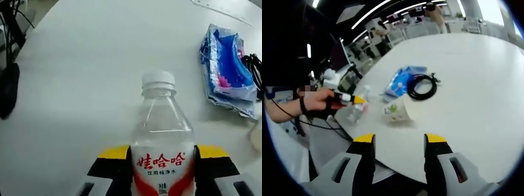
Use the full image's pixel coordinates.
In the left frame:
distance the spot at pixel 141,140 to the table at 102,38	0.199 m
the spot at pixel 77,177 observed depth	0.134 m
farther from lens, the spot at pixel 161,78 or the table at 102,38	The table at 102,38
